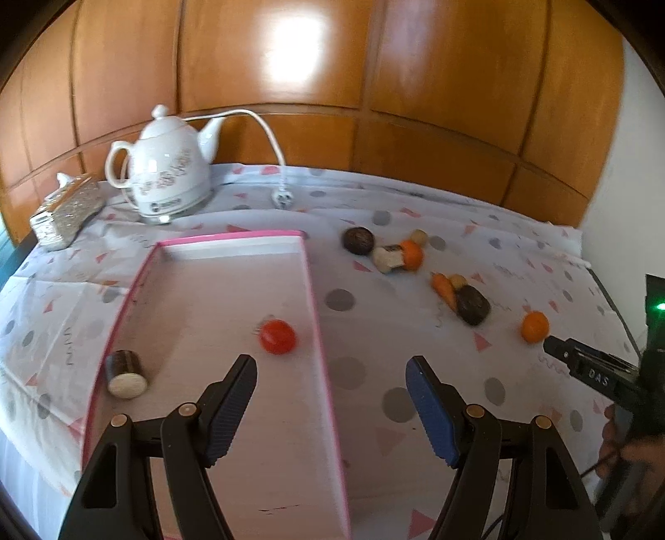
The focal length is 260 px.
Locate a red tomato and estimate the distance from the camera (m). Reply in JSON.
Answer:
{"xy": [277, 336], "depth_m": 0.195}

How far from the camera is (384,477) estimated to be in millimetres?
141

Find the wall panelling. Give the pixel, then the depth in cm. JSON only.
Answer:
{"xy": [415, 84], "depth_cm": 34.4}

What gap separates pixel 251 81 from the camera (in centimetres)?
34.3

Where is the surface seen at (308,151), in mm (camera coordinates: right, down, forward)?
(-43, -273, 454)

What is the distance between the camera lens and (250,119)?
0.397 meters

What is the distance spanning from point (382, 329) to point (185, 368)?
18.3cm

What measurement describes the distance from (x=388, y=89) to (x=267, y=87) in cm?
22.6

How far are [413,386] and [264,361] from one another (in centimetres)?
13.4

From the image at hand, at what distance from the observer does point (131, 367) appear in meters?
0.147

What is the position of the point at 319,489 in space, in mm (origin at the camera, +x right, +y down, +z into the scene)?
(-7, 133, 131)

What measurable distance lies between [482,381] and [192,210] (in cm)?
47.1

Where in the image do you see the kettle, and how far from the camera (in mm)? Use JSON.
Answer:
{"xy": [166, 181], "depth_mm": 306}

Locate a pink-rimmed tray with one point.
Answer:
[306, 292]

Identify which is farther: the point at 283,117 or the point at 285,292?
the point at 283,117

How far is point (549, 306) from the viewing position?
306 mm

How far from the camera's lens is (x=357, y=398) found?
18.6 cm

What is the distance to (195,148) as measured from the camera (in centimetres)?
31.8

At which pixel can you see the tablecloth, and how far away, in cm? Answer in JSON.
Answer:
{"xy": [373, 399], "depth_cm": 18.7}

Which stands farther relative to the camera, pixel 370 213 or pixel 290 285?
pixel 370 213

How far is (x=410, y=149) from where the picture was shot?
0.445 m

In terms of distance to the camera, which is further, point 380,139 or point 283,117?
point 380,139
